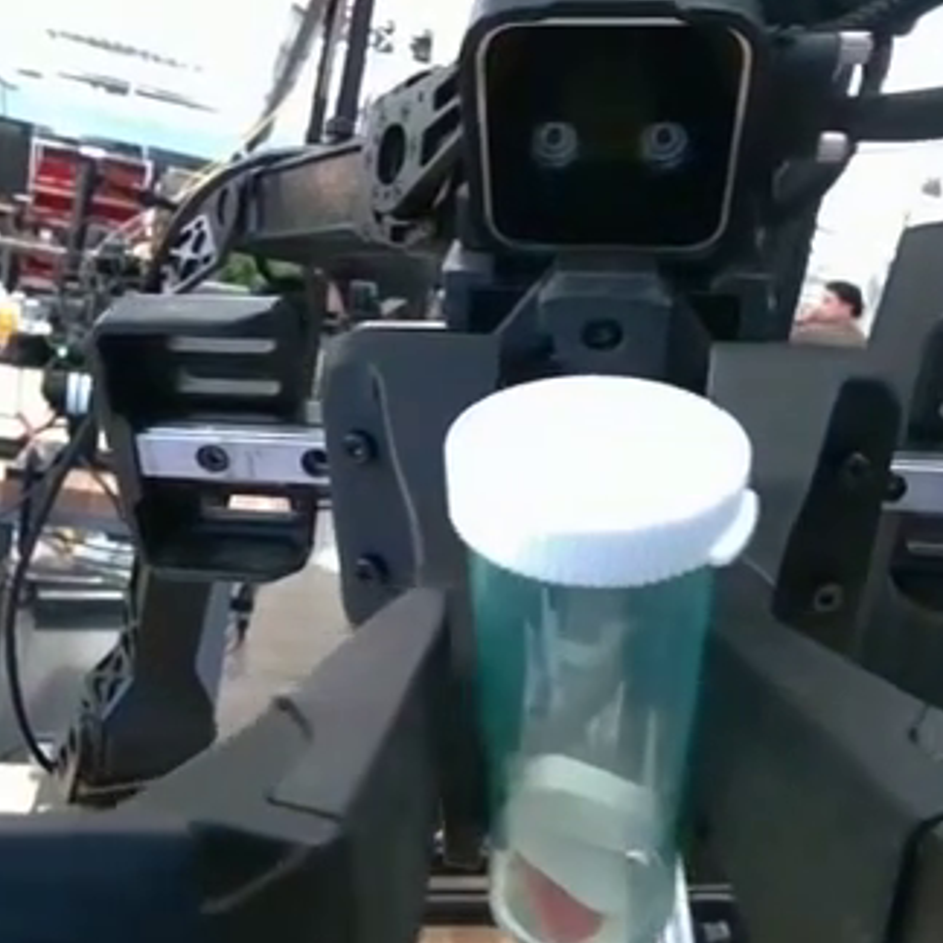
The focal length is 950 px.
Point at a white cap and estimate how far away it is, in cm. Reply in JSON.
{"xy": [595, 461], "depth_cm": 8.4}
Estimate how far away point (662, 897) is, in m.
0.102
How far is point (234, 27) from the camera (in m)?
4.916
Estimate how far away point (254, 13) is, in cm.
489.8
